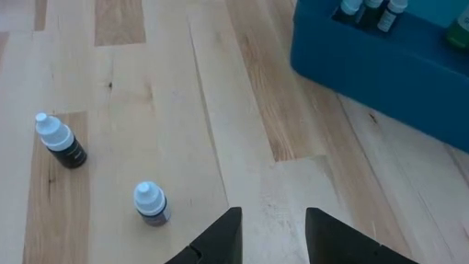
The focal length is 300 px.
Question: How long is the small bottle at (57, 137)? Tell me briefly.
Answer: About 4.5 cm.

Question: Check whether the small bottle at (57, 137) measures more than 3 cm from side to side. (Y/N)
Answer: N

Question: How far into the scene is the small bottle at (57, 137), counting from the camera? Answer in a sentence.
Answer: I'd say 18.5 cm.

